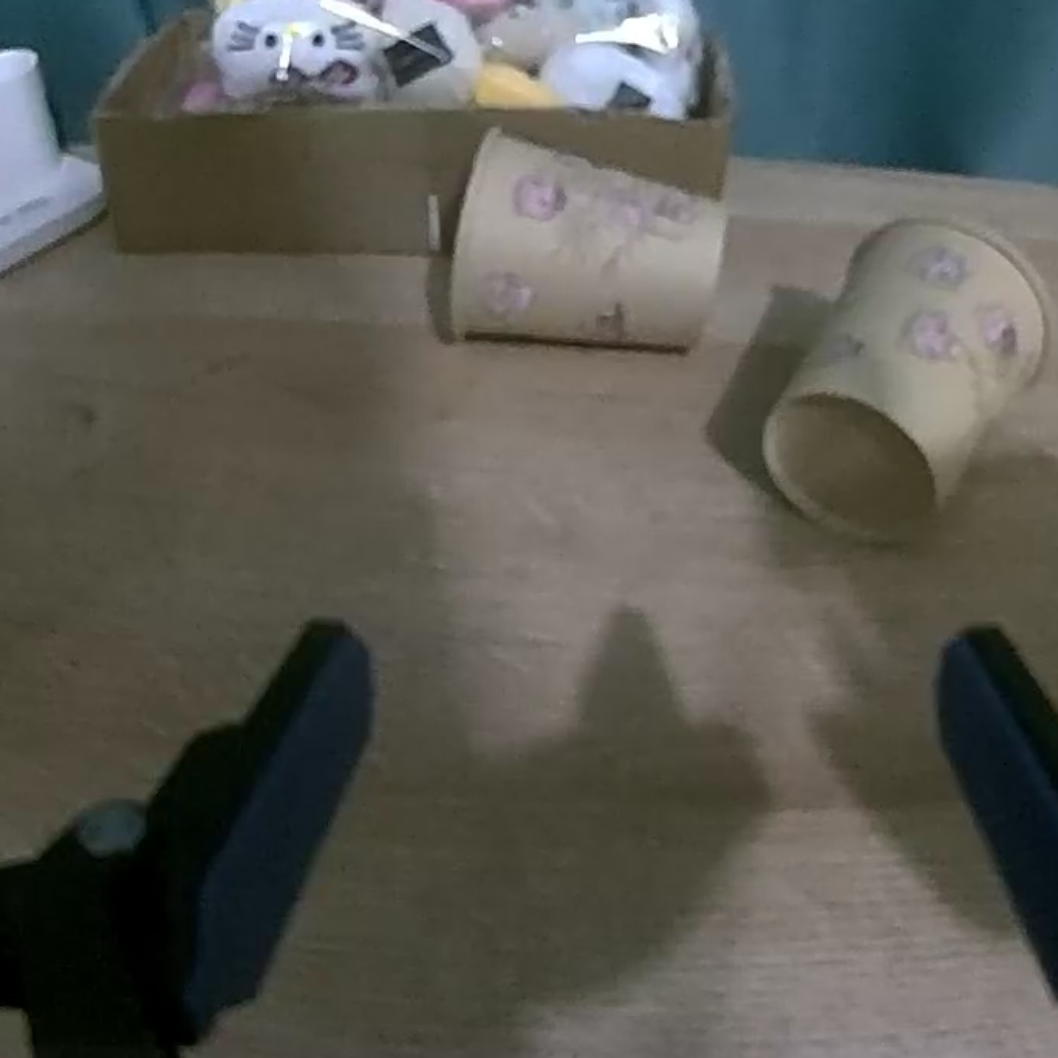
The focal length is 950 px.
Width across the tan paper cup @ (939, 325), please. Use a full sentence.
The span of the tan paper cup @ (939, 325) from edge to edge is 5.2 cm.
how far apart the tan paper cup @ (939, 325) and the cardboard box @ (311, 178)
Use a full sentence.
The Euclidean distance from the tan paper cup @ (939, 325) to the cardboard box @ (311, 178) measures 23.6 cm.
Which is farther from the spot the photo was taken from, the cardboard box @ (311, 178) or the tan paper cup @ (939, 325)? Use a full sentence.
Measured from the camera, the farther of the cardboard box @ (311, 178) and the tan paper cup @ (939, 325) is the cardboard box.
